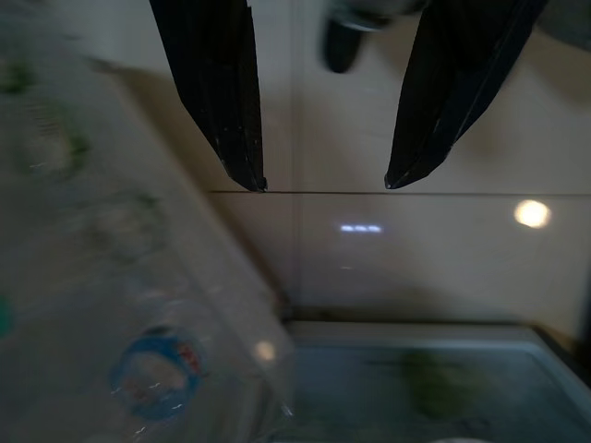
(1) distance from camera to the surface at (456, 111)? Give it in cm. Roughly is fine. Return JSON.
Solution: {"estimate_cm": 7}
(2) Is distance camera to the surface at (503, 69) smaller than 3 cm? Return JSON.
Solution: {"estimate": false}
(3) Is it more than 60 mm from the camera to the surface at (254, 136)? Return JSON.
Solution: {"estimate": true}
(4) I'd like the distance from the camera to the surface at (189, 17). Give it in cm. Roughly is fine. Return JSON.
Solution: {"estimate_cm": 6}
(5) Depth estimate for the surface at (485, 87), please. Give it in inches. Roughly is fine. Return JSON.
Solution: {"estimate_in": 3}
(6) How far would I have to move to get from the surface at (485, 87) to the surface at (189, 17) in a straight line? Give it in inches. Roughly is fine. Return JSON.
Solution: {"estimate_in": 2}
